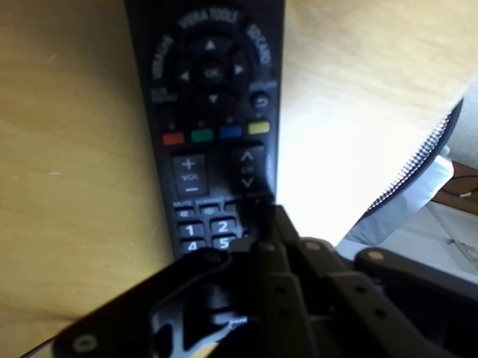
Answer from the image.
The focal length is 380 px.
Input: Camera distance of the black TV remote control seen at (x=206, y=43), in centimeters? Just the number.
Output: 12.7
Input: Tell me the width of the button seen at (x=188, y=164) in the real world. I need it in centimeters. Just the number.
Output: 1.3
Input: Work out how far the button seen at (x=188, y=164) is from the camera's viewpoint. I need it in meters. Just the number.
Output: 0.156
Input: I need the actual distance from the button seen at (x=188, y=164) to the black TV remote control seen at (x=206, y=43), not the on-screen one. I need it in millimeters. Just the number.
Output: 48
